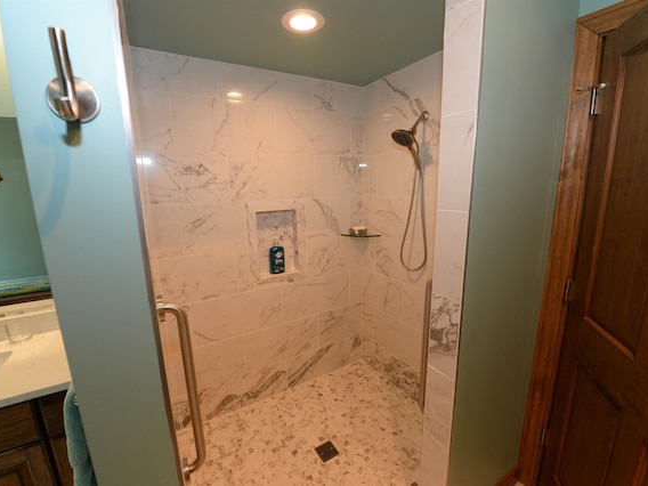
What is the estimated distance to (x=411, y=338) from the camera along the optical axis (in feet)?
6.51

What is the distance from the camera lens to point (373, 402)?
2024mm

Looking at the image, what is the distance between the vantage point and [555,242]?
1203 millimetres

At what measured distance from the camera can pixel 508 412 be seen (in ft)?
4.31

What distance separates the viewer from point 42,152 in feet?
1.55

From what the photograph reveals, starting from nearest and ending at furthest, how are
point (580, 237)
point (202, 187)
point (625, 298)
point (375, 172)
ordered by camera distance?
point (625, 298) → point (580, 237) → point (202, 187) → point (375, 172)

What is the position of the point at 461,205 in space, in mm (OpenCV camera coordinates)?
(444, -120, 922)

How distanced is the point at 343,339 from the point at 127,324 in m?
1.96

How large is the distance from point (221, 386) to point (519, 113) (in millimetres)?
2128

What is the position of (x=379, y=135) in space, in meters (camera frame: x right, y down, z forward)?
(0.39, -0.76, 2.00)

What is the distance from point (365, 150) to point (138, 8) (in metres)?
1.47

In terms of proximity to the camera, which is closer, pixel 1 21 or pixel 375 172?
pixel 1 21

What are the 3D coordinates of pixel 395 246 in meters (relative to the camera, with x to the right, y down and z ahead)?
(0.50, 0.03, 2.02)

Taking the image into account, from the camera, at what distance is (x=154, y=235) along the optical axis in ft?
5.04

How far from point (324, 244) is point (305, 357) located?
88 cm

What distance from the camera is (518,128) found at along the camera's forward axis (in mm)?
989

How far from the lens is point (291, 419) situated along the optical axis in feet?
6.14

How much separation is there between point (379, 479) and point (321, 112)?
219cm

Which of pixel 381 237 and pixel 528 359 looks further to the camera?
pixel 381 237

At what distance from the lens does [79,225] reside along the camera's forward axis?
505 millimetres

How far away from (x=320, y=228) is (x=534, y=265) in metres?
1.27

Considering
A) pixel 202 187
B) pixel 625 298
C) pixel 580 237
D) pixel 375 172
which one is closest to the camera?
pixel 625 298

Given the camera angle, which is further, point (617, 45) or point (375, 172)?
point (375, 172)
